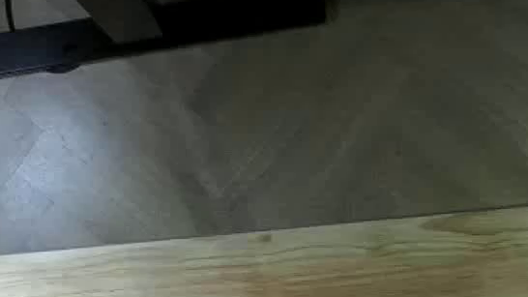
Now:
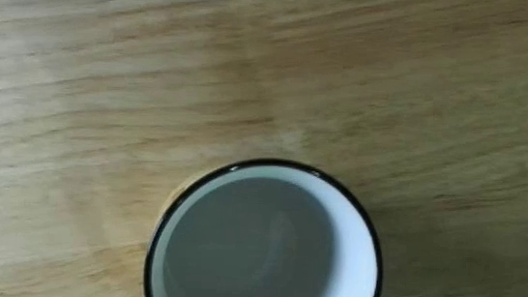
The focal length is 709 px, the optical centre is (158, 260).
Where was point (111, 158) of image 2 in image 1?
out of view
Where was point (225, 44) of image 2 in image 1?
[256, 291]
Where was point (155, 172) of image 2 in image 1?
out of view
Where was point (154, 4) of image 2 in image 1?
[213, 264]
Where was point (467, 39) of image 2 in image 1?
out of view
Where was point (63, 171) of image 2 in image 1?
out of view
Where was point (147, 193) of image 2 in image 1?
out of view
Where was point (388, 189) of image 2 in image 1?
out of view
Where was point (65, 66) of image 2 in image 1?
out of view
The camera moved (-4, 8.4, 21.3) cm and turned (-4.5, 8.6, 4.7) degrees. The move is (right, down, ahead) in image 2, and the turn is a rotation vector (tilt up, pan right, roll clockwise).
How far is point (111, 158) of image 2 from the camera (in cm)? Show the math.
Match in image 1: out of view, so can't triangulate
Estimated depth ≈ 35.9 cm
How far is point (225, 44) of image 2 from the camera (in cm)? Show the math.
Match in image 1: (256, 291)
Lens distortion: small
Corrected for the turn = (256, 291) rotated by (4.5, -8.6, -4.7) degrees = (149, 232)
Disparity in y = 232 − 44 = 188 px
Pixels from centre = 232 − 260 = -28 px
Depth = (focal length × move down − pixels from centre × move ahead) ÷ disparity = (709 × 8.4 − (-28) × 21.3) ÷ 188 = (5955.6 − (-596.4)) ÷ 188 = 6552 ÷ 188 = 34.9 cm
